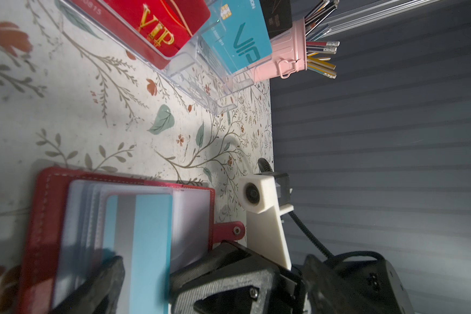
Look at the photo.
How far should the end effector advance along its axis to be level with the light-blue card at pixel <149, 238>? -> About 0.025 m.
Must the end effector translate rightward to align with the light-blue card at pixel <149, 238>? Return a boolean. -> False
